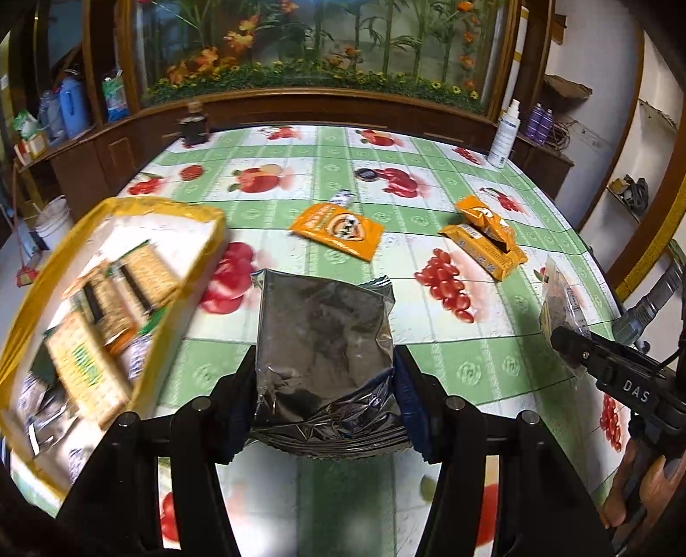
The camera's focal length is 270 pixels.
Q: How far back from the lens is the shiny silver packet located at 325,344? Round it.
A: About 11 cm from the camera.
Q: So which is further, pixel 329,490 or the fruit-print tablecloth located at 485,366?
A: The fruit-print tablecloth located at 485,366 is farther.
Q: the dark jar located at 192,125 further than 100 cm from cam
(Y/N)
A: N
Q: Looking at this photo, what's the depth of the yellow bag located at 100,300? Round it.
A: 17 cm or so.
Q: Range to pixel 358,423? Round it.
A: Approximately 9 cm.
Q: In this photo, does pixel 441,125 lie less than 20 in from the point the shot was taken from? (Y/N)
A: N
